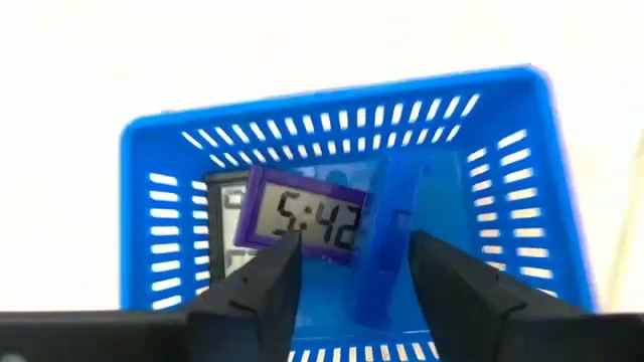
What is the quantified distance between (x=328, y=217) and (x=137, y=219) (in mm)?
72

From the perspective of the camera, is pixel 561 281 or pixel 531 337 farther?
pixel 561 281

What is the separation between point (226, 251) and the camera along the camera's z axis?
0.533ft

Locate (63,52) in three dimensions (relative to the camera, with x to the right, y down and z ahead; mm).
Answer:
(-158, -80, 196)

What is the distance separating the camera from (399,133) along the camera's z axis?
143 millimetres

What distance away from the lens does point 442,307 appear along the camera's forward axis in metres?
0.082

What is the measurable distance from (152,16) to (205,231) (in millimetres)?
136

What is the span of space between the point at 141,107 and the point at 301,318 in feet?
0.479

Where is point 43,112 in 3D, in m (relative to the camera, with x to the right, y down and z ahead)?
(-0.166, -0.043, 0.191)

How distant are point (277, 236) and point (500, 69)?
10.3 cm

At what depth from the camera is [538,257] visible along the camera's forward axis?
11.4 centimetres

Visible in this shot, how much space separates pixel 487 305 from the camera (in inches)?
2.48

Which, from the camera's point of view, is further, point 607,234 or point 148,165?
point 607,234

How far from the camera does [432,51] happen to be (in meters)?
0.172

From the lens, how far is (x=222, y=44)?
18.6cm

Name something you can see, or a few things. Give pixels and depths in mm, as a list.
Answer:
- blue slotted basket [152,202]: 123 mm
- purple-framed digital clock [303,218]: 138 mm

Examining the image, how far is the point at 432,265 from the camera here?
8.6cm
